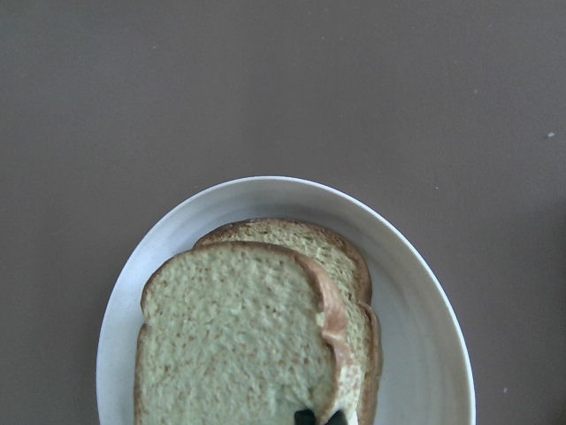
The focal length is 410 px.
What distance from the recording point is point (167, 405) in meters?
0.199

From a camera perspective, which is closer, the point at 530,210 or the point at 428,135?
the point at 530,210

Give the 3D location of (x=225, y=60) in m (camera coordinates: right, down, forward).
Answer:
(-0.038, -0.099, 0.269)

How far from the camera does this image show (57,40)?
0.342 m

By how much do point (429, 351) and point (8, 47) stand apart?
1.382ft

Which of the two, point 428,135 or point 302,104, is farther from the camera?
point 302,104

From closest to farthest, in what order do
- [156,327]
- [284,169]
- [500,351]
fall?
[500,351] → [156,327] → [284,169]

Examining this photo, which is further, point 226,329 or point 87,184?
point 87,184

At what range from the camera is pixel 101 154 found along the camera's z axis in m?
0.302

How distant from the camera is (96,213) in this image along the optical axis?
0.297m

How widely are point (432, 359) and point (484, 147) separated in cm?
10.5

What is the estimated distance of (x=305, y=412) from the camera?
170 millimetres

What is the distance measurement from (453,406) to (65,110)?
0.333 meters

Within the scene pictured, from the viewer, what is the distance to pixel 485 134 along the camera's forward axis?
0.662ft

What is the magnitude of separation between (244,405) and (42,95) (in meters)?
0.303

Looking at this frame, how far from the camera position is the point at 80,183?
1.008 feet

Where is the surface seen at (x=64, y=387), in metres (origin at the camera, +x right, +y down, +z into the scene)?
(-0.156, 0.125, 0.288)

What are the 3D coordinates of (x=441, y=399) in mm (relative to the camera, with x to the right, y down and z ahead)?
(71, 85, 183)

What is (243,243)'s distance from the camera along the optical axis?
200 mm

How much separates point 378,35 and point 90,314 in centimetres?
26.1

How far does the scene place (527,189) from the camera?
7.54 inches

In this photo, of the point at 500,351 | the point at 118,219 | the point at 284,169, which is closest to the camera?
the point at 500,351

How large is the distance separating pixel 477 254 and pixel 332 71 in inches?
5.03
